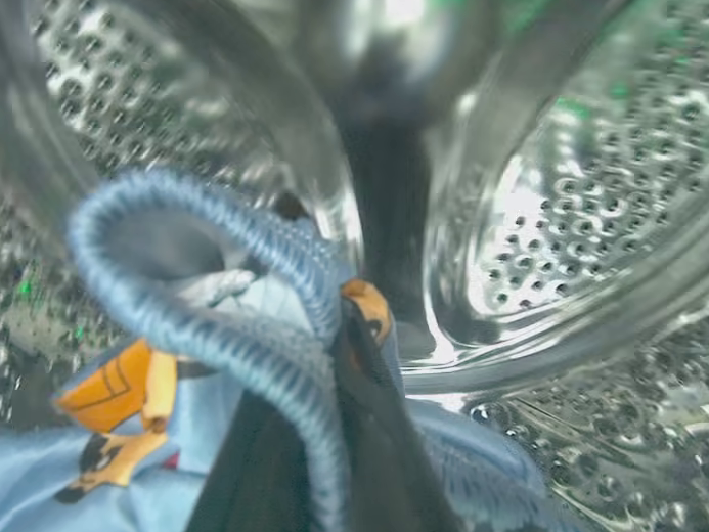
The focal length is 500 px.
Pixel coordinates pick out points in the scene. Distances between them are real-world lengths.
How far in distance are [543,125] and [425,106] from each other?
7.9 cm

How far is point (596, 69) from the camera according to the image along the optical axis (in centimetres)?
30.3

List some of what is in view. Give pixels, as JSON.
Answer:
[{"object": "perforated steel drum", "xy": [606, 156]}]

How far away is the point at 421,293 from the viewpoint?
37.0 centimetres

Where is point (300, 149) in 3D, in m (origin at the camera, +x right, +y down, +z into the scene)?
(-0.037, -0.078, 0.340)

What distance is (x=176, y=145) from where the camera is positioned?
0.351m

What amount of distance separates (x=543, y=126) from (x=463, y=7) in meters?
0.092

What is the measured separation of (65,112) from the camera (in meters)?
0.338

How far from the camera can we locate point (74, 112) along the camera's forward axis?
33.8cm

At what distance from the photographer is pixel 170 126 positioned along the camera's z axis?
0.345m

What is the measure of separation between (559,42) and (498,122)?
5.5cm

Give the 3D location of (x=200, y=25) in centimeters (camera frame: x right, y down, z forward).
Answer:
(-9.8, -15.2, 31.1)

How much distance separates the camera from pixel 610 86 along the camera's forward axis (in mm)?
307

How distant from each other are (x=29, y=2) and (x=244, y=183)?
174 mm

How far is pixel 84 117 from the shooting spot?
0.340 metres
